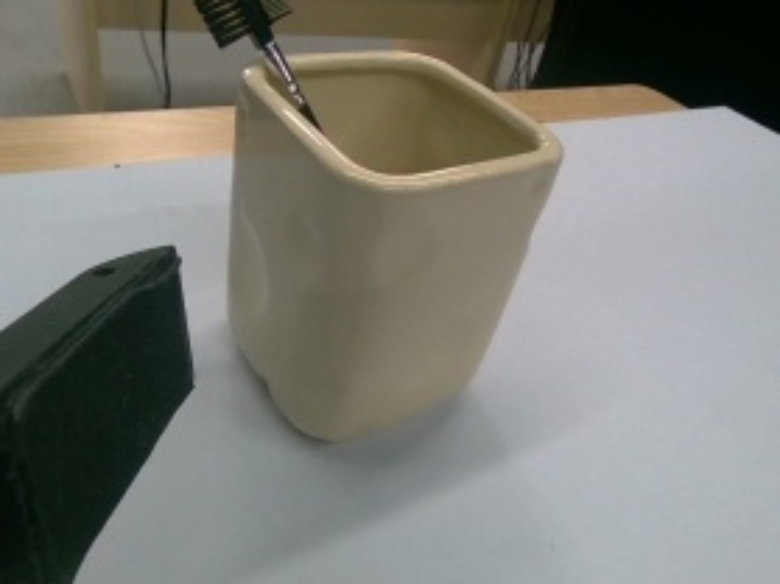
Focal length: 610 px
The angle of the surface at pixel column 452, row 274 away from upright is 2 deg.
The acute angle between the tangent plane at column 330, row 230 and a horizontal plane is 89 deg.
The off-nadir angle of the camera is 50 deg.
